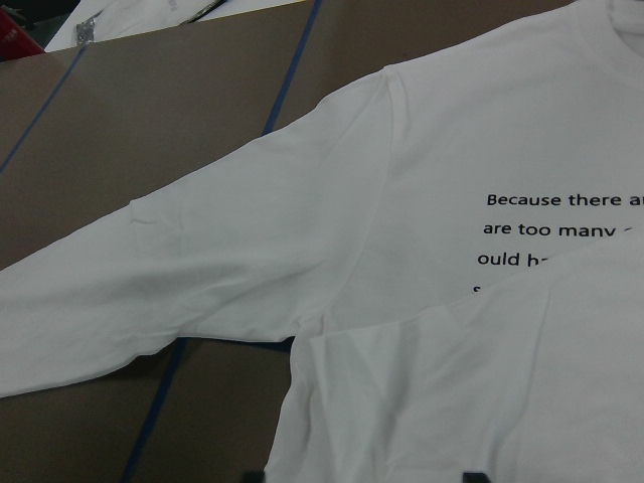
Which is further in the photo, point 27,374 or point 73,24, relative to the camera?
point 73,24

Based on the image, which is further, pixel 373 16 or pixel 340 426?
pixel 373 16

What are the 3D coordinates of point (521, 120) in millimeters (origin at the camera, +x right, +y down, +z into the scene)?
(148, -89, 347)

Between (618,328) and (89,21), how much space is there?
3.766 feet

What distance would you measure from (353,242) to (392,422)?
0.428ft

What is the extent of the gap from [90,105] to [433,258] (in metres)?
0.510

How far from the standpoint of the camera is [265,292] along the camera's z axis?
0.351 m

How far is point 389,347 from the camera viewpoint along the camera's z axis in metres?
0.294

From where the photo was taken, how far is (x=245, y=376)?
32.3 centimetres

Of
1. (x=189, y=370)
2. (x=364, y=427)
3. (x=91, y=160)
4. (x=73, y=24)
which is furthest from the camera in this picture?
(x=73, y=24)

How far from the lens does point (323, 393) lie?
294mm

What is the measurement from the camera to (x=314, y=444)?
281mm

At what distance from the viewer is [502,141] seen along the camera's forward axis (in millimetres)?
343

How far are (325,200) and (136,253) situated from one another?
184mm

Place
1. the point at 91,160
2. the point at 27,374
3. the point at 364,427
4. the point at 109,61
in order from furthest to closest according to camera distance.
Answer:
the point at 109,61 > the point at 91,160 > the point at 27,374 > the point at 364,427

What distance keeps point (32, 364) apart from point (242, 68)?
35.8 cm

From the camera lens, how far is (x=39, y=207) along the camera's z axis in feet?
1.717

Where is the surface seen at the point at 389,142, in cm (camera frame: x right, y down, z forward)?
(5.5, -8.0, 38.3)

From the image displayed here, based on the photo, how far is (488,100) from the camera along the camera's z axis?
0.368 meters

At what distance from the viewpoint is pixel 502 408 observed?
0.833 ft

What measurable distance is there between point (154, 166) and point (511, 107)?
1.133ft

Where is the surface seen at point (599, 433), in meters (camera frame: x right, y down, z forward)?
(0.138, 0.096, 0.231)

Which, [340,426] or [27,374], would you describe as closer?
[340,426]
